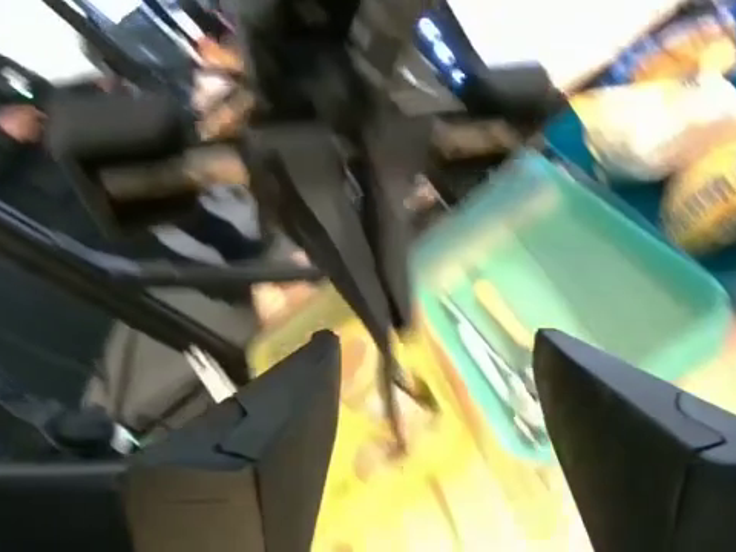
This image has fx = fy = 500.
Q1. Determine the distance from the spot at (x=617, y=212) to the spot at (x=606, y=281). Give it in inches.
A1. About 3 inches.

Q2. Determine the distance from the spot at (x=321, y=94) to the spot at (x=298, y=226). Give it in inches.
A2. About 2 inches.

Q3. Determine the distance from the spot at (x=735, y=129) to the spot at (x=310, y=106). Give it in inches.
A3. About 13 inches.

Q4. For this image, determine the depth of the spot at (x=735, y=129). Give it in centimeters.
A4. About 35 centimeters.

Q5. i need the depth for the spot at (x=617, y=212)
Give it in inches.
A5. About 16 inches.

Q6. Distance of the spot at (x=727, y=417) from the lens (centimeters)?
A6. About 6 centimeters.

